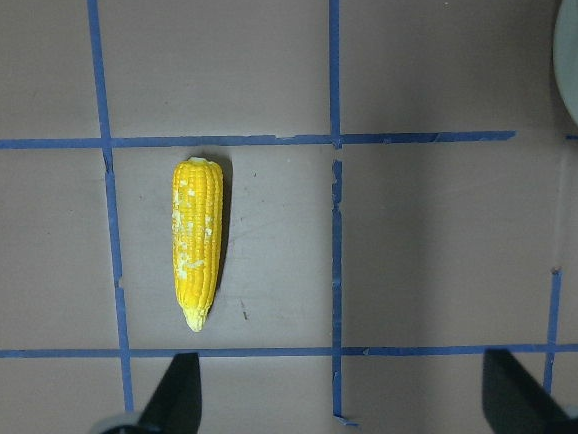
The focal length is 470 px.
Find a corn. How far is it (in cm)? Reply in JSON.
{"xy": [197, 179], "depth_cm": 44.3}
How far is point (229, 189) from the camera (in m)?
0.484
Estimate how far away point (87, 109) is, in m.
0.467
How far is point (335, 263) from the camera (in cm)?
50.0
